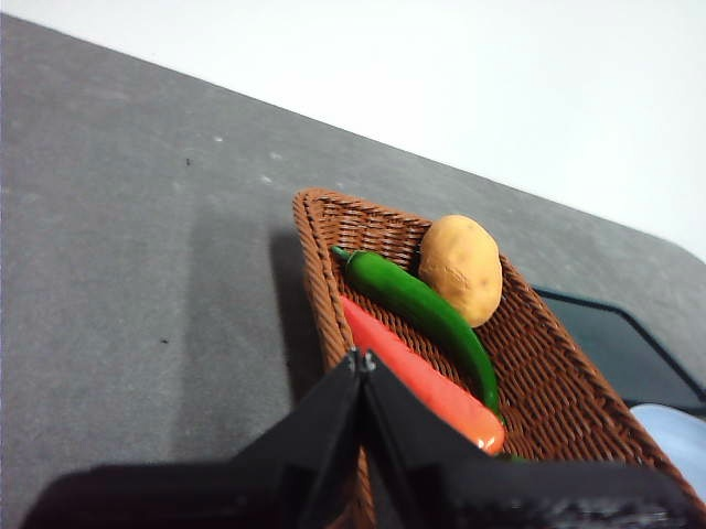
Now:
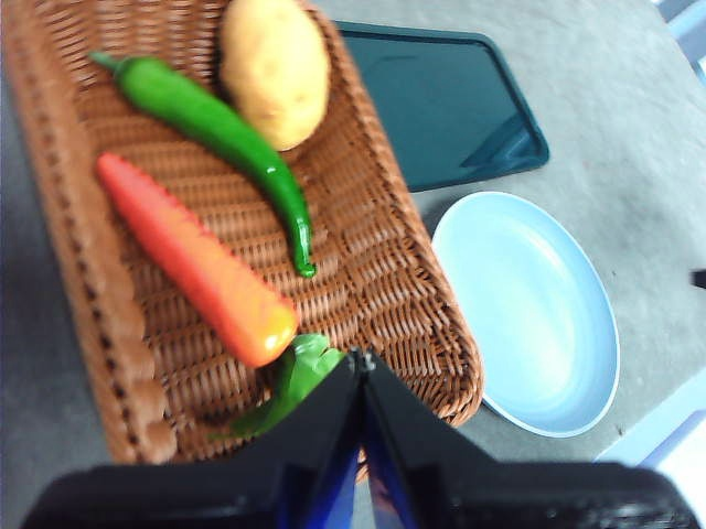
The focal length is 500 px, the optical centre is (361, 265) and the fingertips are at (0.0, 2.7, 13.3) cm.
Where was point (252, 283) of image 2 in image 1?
[459, 390]
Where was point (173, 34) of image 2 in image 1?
[386, 246]
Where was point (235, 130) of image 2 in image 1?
[434, 300]
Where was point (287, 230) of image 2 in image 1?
[476, 383]
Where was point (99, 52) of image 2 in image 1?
[338, 247]
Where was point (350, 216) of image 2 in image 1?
[532, 386]
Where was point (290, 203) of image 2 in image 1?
[479, 357]
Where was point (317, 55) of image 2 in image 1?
[495, 257]
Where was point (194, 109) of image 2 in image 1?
[405, 284]
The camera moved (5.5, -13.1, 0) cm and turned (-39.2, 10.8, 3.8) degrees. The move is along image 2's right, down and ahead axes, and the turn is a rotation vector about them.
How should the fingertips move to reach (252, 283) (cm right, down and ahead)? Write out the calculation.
In image 1: (459, 390)
Lens distortion: small
Without the rotation = (459, 390) rotated by (39.2, -10.8, -3.8) degrees = (360, 26)
Disparity in y = 26 − 283 = -257 px
Pixels from centre = 26 − 265 = -239 px
Depth = (focal length × move down − pixels from centre × move ahead) / disparity = (500 × (-13.1) − (-239) × 0) / (-257) = (-6550 − 0) / (-257) = -6550 / (-257) = 25.5 cm
Right of the camera = (x − centre x) × depth / focal length = (252 − 361) × 25.5 / 500 = -5.6 cm
Down from the camera = (y − centre y) × depth / focal length = (283 − 265) × 25.5 / 500 = 0.9 cm
From the fingertips = (right, down, depth) − fingertips = (-5.6, 0.9, 25.5) − (0.0, 2.7, 13.3) = (-5.6, -1.8, 12.2) cm
Would the fingertips close on that exact spot? no
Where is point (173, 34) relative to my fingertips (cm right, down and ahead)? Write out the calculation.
In image 1: (386, 246)
Lens distortion: small
Without the rotation = (386, 246) rotated by (39.2, -10.8, -3.8) degrees = (263, -178)
Disparity in y = -178 − 34 = -212 px
Pixels from centre = -178 − 265 = -443 px
Depth = (focal length × move down − pixels from centre × move ahead) / disparity = (500 × (-13.1) − (-443) × 0) / (-212) = (-6550 − 0) / (-212) = -6550 / (-212) = 30.9 cm
Right of the camera = (x − centre x) × depth / focal length = (173 − 361) × 30.9 / 500 = -11.6 cm
Down from the camera = (y − centre y) × depth / focal length = (34 − 265) × 30.9 / 500 = -14.3 cm
From the fingertips = (right, down, depth) − fingertips = (-11.6, -14.3, 30.9) − (0.0, 2.7, 13.3) = (-11.6, -17.0, 17.6) cm
Would the fingertips close on that exact spot? no
